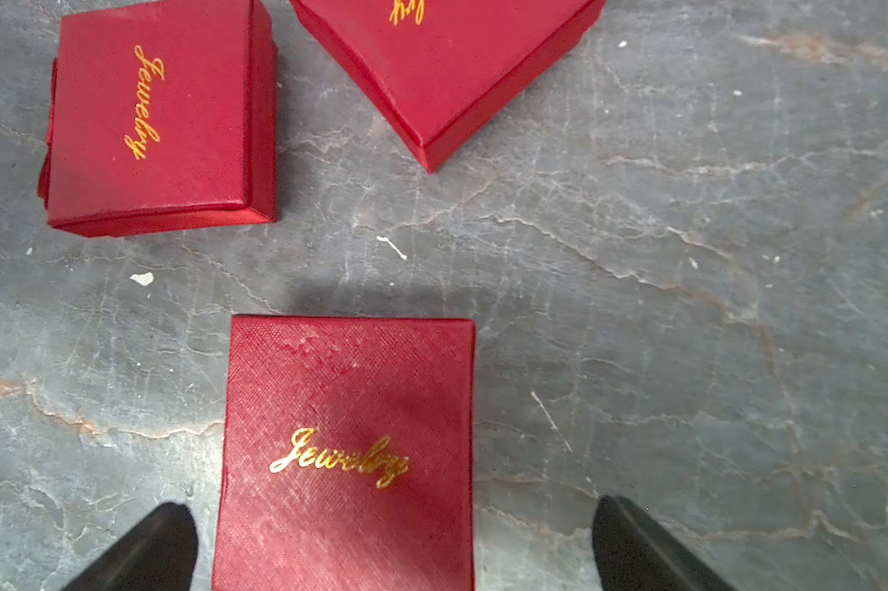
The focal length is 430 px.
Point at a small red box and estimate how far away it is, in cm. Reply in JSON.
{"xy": [161, 114], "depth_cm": 16.5}
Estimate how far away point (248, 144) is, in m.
0.16
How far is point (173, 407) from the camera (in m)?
0.19
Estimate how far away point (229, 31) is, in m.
0.17
